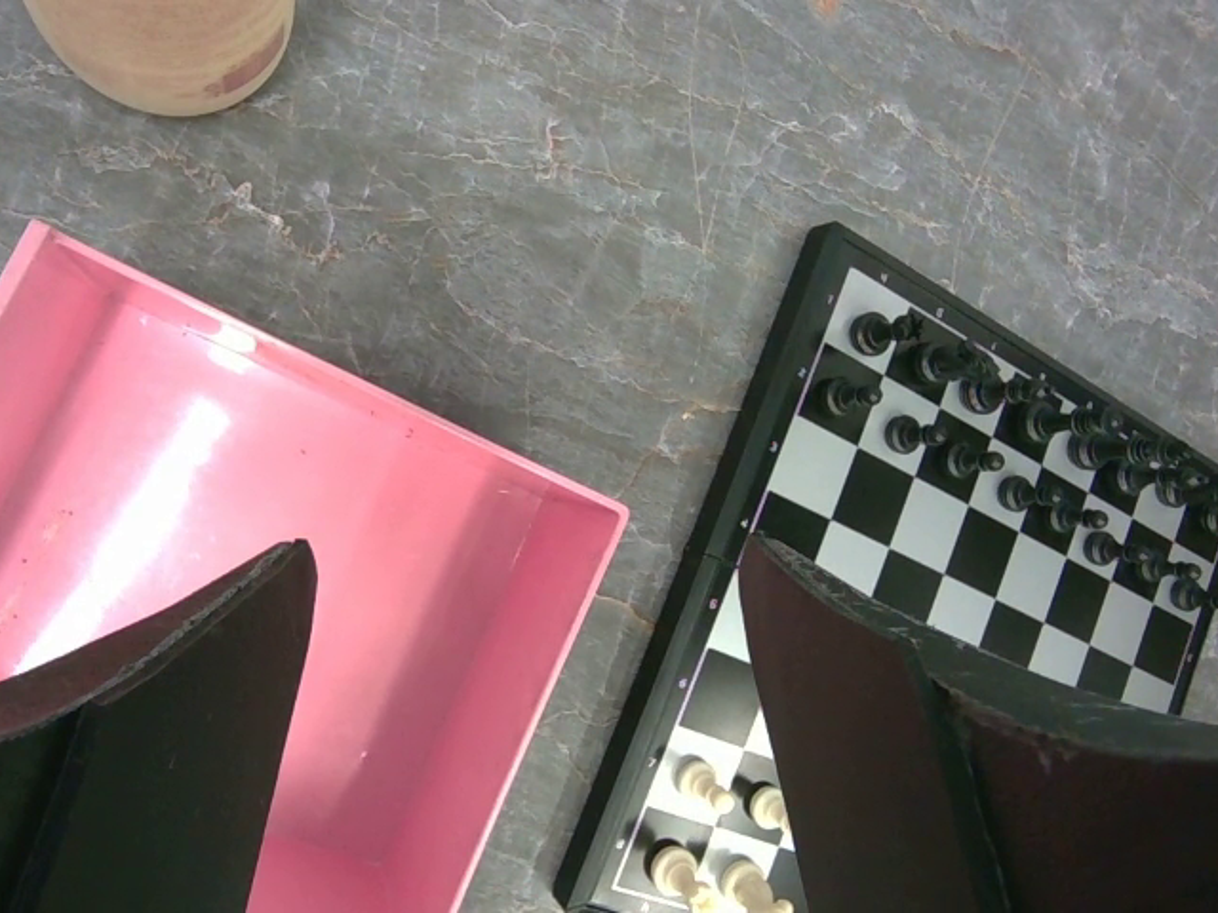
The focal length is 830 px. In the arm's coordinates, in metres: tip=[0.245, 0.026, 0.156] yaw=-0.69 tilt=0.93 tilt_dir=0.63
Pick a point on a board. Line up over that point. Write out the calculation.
Board: pixel (906, 527)
Spot straight below the gripper: (398, 514)
Error right in the image ~ 0.206 m
Error up in the image ~ -0.010 m
Image right, in the arm's axes = (cos(yaw), sin(yaw)) = (cos(-0.69), sin(-0.69)) = (0.771, -0.637)
Image up, in the arm's axes = (-sin(yaw), cos(yaw)) = (0.637, 0.771)
Move = error right * image right + error up * image up = 0.206 * (0.771, -0.637) + (-0.010) * (0.637, 0.771) = (0.152, -0.139) m
New position = tip + move = (0.245, 0.026) + (0.152, -0.139) = (0.397, -0.113) m
Distance to move = sqrt(0.152**2 + (-0.139)**2) = 0.206 m
Lined up to begin with (within 0.02 m)? 0.206 >= 0.02, so no
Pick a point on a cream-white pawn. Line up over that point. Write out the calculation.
Cream-white pawn: pixel (693, 778)
Spot straight below the gripper: (398, 514)
Error right in the image ~ 0.108 m
Error up in the image ~ -0.101 m
Image right, in the arm's axes = (cos(yaw), sin(yaw)) = (cos(-0.69), sin(-0.69)) = (0.771, -0.637)
Image up, in the arm's axes = (-sin(yaw), cos(yaw)) = (0.637, 0.771)
Move = error right * image right + error up * image up = 0.108 * (0.771, -0.637) + (-0.101) * (0.637, 0.771) = (0.019, -0.147) m
New position = tip + move = (0.245, 0.026) + (0.019, -0.147) = (0.264, -0.121) m
Distance to move = sqrt(0.019**2 + (-0.147)**2) = 0.148 m
Lined up to begin with (within 0.02 m)? 0.148 >= 0.02, so no
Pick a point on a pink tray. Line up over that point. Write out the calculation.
Pink tray: pixel (145, 442)
Spot straight below the gripper: (398, 514)
Error right in the image ~ -0.080 m
Error up in the image ~ 0.025 m
Image right, in the arm's axes = (cos(yaw), sin(yaw)) = (cos(-0.69), sin(-0.69)) = (0.771, -0.637)
Image up, in the arm's axes = (-sin(yaw), cos(yaw)) = (0.637, 0.771)
Move = error right * image right + error up * image up = -0.080 * (0.771, -0.637) + 0.025 * (0.637, 0.771) = (-0.046, 0.070) m
New position = tip + move = (0.245, 0.026) + (-0.046, 0.070) = (0.199, 0.096) m
Distance to move = sqrt((-0.046)**2 + 0.070**2) = 0.084 m
Lined up to begin with (within 0.02 m)? 0.084 >= 0.02, so no
